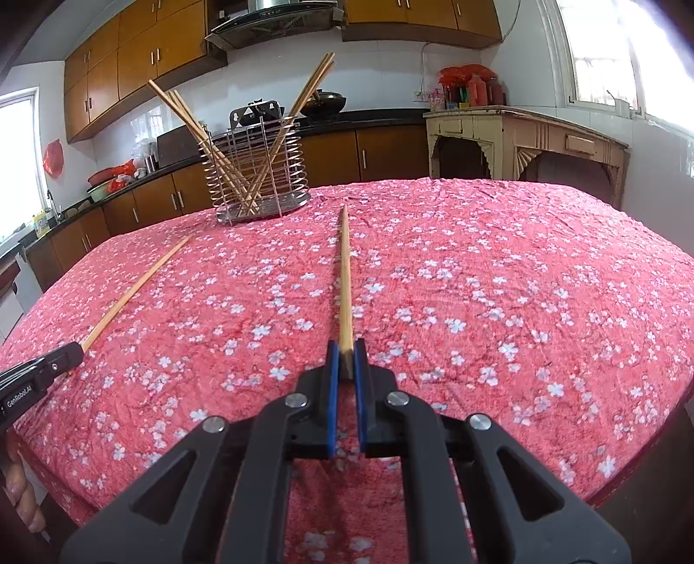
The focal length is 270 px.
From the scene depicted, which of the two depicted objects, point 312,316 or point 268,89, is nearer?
point 312,316

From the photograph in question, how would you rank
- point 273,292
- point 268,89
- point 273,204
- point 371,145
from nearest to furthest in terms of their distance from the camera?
point 273,292, point 273,204, point 371,145, point 268,89

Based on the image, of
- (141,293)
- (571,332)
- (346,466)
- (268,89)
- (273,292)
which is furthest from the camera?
(268,89)

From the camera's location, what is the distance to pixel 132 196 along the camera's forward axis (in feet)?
4.350

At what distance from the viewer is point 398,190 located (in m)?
0.409

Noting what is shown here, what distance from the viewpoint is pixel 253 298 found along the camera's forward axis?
188 millimetres

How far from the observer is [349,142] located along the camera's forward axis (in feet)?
4.345

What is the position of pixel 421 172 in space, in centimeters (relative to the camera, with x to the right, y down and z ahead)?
(44.5, -65.4, 143.8)

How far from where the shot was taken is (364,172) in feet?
4.677

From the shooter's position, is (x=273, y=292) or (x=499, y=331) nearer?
(x=499, y=331)

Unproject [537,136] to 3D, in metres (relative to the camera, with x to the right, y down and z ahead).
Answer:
(0.614, -0.470, 0.591)

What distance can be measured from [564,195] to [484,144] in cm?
45.0

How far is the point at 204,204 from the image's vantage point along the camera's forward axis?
143.1 cm

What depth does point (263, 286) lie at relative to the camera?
20.3cm

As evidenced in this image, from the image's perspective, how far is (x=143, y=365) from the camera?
0.442 feet

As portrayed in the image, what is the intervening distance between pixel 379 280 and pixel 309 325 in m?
0.063

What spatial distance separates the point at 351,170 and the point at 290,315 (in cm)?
141.2

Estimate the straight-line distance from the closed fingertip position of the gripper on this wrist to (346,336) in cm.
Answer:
1.3

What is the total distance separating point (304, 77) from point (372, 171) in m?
0.995

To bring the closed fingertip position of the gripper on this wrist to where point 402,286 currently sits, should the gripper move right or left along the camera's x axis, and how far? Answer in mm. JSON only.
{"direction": "right", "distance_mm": 38}

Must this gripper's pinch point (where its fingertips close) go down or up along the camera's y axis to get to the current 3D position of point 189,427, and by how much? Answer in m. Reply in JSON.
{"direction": "down", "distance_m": 0.034}

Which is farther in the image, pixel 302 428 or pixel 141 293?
pixel 141 293

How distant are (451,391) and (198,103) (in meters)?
2.374

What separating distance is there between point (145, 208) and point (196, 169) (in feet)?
1.680

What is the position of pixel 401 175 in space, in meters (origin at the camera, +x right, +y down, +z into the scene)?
(0.320, -0.627, 1.443)

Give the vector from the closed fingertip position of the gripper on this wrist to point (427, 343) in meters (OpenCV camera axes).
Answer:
(0.043, -0.004, 0.008)

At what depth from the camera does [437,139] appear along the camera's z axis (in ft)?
3.849
